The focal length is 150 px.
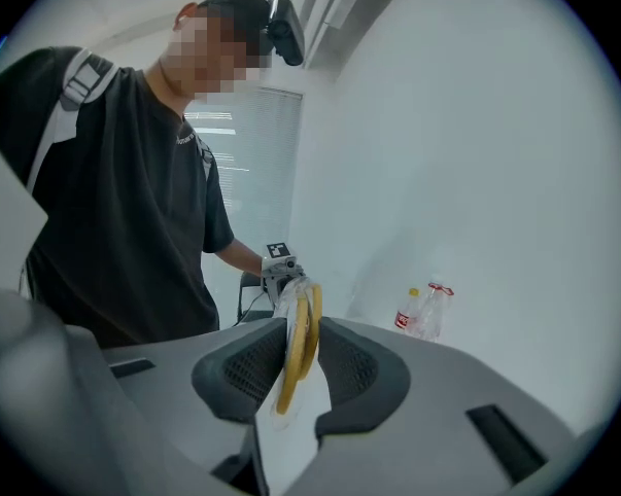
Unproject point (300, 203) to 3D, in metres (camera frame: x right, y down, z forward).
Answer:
(-0.085, -0.376, 1.269)

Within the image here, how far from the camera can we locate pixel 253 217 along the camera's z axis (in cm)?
122.3

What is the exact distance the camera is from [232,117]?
1.005 meters

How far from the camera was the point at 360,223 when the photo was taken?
2.312 feet

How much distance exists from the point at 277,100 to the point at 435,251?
1.651 meters

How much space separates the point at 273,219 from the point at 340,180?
2.137 feet

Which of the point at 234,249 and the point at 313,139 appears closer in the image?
the point at 234,249

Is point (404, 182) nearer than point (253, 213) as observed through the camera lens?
Yes

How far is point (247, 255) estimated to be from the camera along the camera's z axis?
46.7 centimetres

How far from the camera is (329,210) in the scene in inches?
37.36

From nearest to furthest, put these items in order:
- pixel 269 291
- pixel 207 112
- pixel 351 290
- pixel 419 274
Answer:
pixel 269 291, pixel 419 274, pixel 351 290, pixel 207 112

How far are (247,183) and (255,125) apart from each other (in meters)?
0.539

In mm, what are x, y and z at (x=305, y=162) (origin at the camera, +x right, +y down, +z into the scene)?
(-40, -732, 1218)

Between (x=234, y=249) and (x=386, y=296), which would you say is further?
(x=386, y=296)

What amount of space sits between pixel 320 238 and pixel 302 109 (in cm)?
120.5

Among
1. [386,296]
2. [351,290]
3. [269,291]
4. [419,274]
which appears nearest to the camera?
[269,291]

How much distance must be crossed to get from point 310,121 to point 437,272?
4.843ft

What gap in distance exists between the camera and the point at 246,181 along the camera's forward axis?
1.154m

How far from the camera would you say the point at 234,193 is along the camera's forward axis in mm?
1146

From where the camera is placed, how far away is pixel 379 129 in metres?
0.580

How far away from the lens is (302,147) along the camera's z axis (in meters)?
1.193

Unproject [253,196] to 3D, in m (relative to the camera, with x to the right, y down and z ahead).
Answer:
(-0.464, -0.426, 1.191)

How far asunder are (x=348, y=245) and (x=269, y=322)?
2.359 ft
